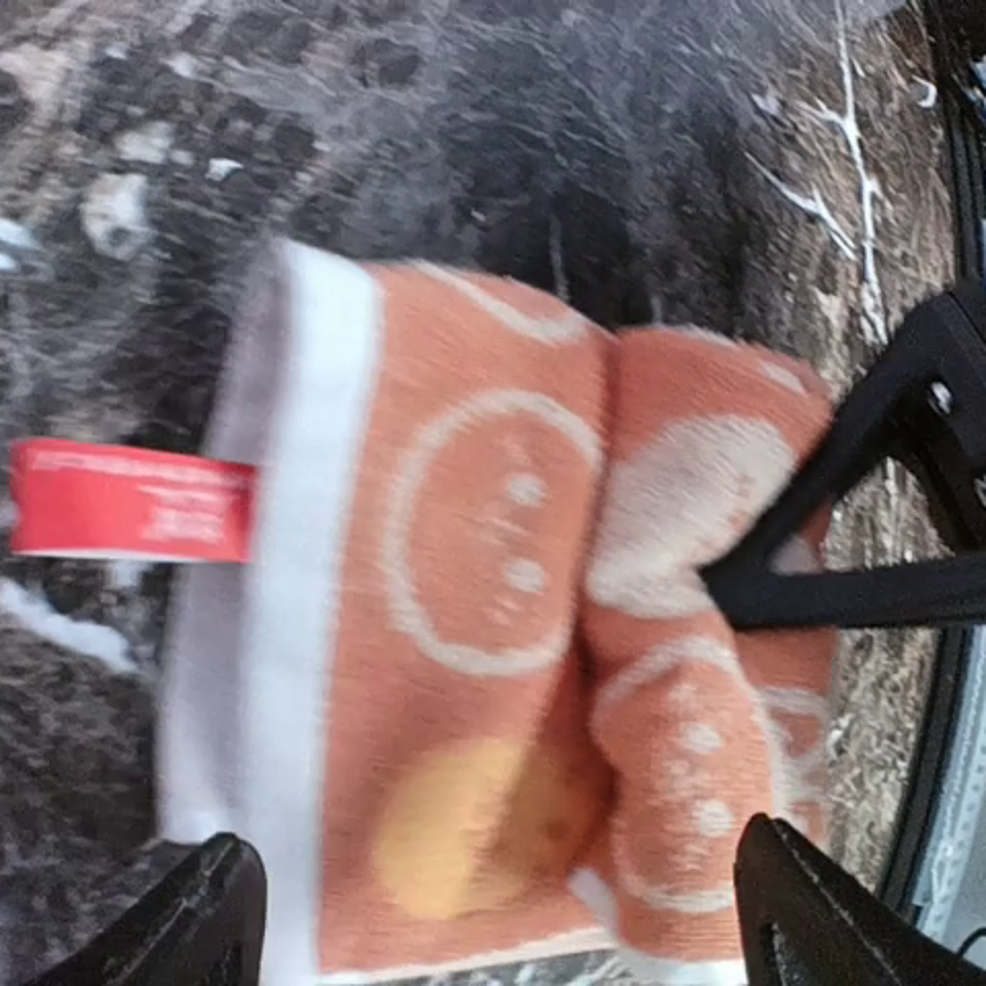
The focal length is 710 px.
- Please determine the vector pointing from the gripper's fingertips to the red label, with components in inches along the camera axes (x right, y down, z forward).
= (-2.2, -2.1, -0.3)
